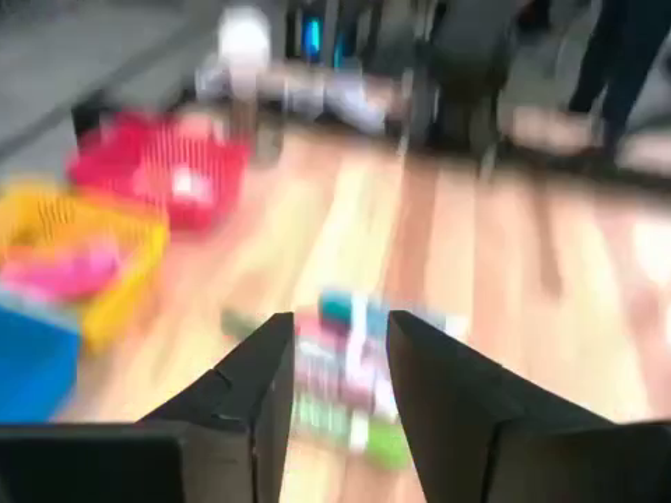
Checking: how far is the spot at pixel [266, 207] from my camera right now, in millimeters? 485
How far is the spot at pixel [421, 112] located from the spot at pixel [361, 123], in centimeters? 9.0
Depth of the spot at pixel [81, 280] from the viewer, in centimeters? 34.5
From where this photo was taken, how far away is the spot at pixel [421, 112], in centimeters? 63.9
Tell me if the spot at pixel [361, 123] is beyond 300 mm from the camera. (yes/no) Yes.
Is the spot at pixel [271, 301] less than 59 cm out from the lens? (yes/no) Yes.
